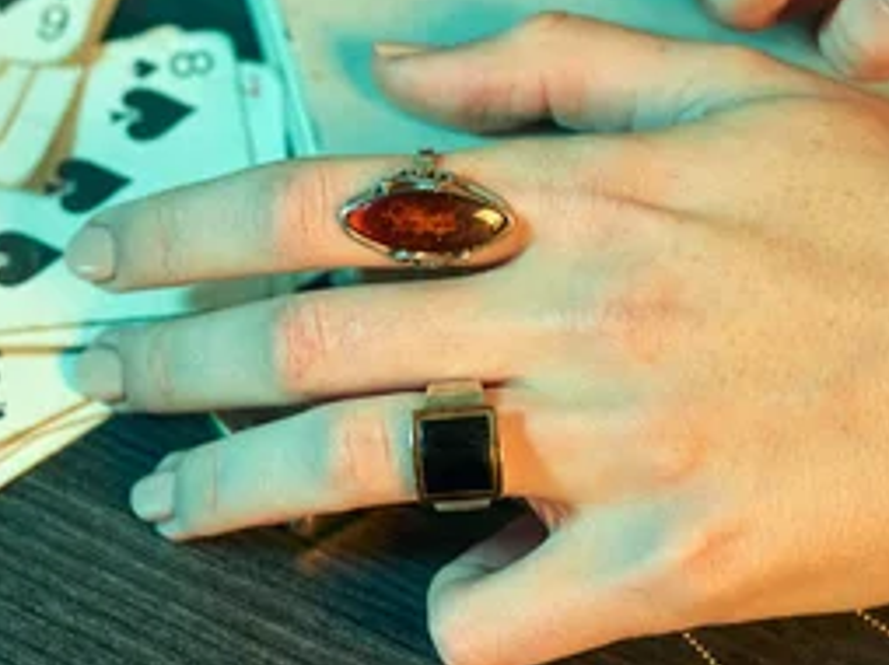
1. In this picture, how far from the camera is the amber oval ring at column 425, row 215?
508 millimetres
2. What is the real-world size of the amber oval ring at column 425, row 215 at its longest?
29 millimetres
